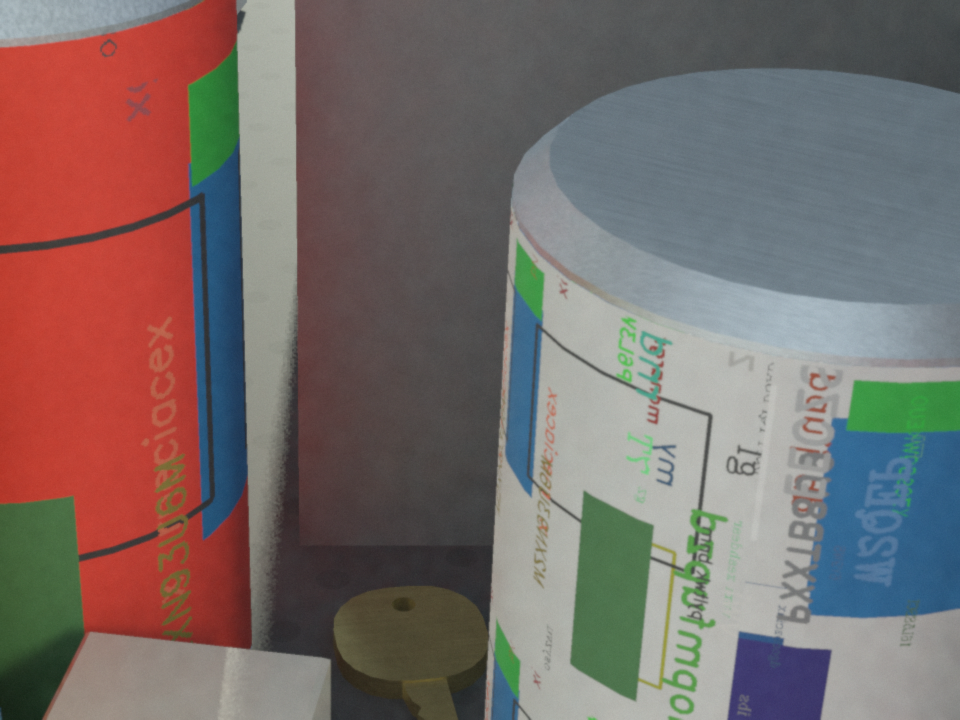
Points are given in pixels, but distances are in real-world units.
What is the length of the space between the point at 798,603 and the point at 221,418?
10.0 centimetres

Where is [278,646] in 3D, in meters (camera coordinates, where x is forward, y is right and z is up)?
(0.316, -0.033, -0.047)

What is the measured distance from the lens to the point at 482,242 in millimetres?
314

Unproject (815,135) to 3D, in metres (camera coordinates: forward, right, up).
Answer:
(0.229, 0.040, 0.027)

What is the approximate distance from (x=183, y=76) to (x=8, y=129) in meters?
0.024

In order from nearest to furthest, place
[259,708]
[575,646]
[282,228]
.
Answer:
[575,646], [259,708], [282,228]

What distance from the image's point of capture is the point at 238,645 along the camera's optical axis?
297 mm

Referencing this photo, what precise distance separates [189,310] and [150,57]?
0.038 metres

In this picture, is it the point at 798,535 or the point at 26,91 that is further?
the point at 26,91

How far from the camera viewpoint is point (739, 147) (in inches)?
8.85

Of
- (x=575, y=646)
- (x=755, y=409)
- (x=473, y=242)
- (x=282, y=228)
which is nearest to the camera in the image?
(x=755, y=409)

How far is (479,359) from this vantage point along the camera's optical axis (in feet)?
1.065

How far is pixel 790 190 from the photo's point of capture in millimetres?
215

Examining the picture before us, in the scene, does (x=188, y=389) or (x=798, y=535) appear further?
(x=188, y=389)

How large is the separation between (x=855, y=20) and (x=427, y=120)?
0.226 ft

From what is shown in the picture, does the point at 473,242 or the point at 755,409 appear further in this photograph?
the point at 473,242

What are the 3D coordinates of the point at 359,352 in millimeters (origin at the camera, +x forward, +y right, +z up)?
(323, -20, 1)

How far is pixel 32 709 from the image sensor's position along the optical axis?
272 millimetres

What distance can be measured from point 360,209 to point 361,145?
11 mm

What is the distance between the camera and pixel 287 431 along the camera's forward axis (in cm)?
37.5

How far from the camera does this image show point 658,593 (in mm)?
211

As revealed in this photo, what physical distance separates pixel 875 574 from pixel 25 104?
0.113 m

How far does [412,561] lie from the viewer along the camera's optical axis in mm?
338
